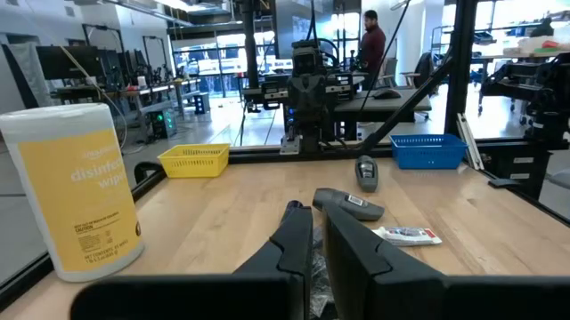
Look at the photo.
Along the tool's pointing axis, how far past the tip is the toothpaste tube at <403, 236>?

About 23.8 cm along the axis.

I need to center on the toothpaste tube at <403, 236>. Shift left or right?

Right, as far as I can tell.

